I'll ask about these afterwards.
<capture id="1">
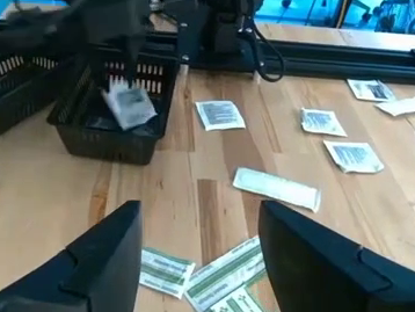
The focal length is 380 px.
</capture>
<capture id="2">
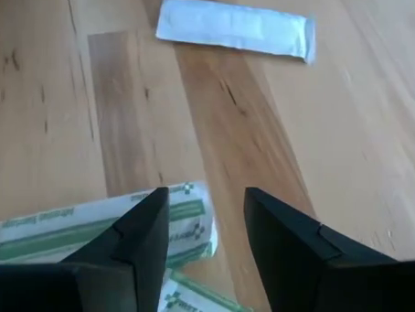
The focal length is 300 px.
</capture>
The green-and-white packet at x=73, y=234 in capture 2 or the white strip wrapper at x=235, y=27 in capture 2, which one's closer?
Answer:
The green-and-white packet
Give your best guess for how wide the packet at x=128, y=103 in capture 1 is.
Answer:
5.0 cm
